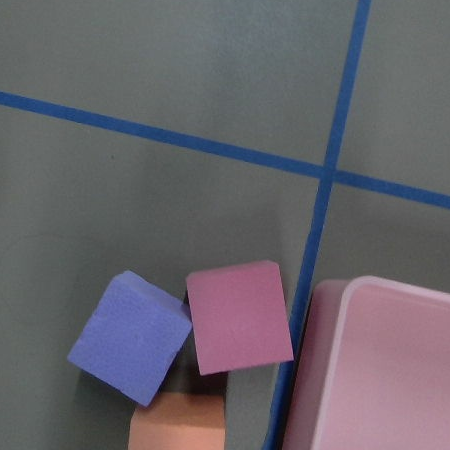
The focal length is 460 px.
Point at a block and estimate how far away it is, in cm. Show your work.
Location: (137, 329)
Opposite edges: (93, 313), (173, 359)
Apparent size = sqrt((173 - 93)**2 + (359 - 313)**2) = 92 px
True size ~ 5.9 cm
Depth = focal length * true size / apparent size = 460 * 5.9 / 92 = 29.5 cm
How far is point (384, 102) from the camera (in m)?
0.359
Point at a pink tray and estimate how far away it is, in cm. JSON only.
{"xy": [408, 367], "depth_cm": 34.5}
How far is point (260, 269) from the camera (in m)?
0.297
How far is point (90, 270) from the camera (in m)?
0.355
